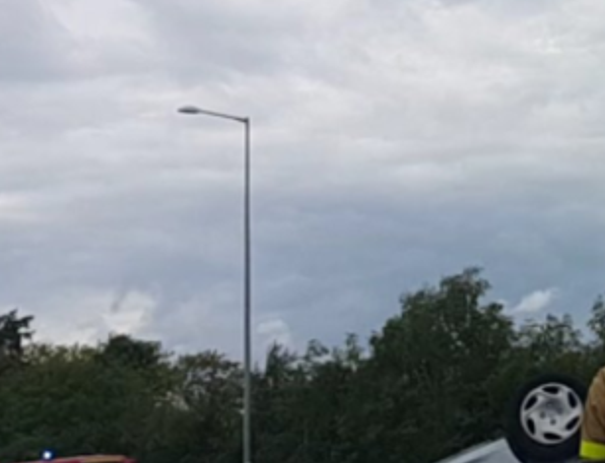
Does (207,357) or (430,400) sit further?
(207,357)

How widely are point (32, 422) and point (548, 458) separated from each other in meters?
28.6

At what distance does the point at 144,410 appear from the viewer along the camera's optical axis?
36061 mm

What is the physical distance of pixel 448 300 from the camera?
32.9 metres

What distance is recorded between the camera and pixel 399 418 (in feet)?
102

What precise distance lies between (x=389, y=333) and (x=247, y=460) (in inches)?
135

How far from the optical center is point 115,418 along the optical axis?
124 feet

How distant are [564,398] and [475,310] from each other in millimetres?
22792

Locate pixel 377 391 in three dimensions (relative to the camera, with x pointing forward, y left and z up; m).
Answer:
(31.51, -1.27, -2.71)

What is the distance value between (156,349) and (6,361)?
1213cm

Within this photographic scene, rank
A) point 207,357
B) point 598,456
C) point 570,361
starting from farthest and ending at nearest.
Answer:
point 207,357, point 570,361, point 598,456

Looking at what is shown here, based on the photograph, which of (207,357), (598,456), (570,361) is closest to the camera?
(598,456)

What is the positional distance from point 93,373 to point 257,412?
10.2 metres

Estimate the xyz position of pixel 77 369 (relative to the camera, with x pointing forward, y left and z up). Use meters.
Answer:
(43.73, 5.23, -3.22)

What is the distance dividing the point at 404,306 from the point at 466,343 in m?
1.50

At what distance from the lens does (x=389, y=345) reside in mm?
32415

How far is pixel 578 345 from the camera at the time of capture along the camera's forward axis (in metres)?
31.8

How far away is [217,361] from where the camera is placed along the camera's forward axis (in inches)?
1854

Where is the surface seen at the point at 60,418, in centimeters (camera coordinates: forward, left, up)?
(3874, 499, -386)

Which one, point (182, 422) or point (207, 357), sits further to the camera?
point (207, 357)

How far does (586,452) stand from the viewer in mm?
6051

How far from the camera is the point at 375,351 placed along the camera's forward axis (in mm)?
32648

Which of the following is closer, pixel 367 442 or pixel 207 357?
pixel 367 442
